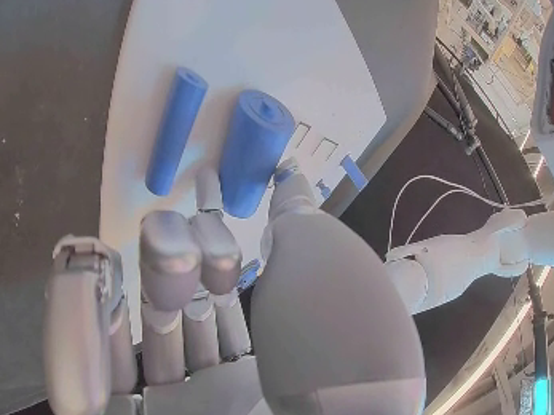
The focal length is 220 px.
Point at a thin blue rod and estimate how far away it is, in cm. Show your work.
Position in the image: (176, 130)
Opposite edges: (153, 193), (194, 72)
Size in pixels = sqrt((194 - 153)**2 + (193 - 72)**2) = 128 px
True size ~ 4.9 cm
Depth = focal length * true size / size in pixels = 220 * 4.9 / 128 = 8.4 cm
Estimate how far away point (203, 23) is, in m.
0.07
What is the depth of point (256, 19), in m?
0.08
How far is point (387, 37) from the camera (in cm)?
14.9
